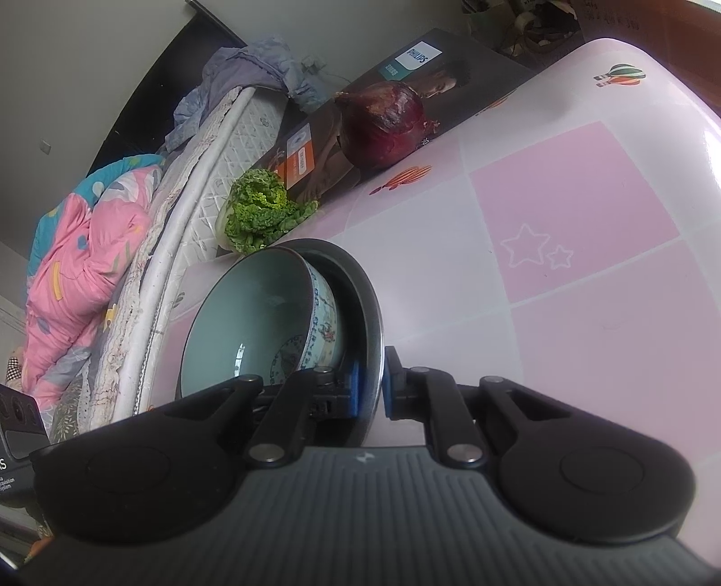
[request] Tell me how far into the scene point (535,123) sits, measured from the camera. Report lengths in millimetres. Digits only.
[reply] 198
[request] which is nearer, point (402,316) or point (159,308)
[reply] point (402,316)
[request] checking depth order, point (534,129) or point (652,245) nearer the camera?
[reply] point (652,245)
[request] Looking at this photo, is point (139,57) or point (508,243) farther from where the picture was taken?
[reply] point (139,57)
[request] I'm wondering how far point (139,57) is from point (508,243). Report lengths in millimetres. Digits only.
[reply] 1904
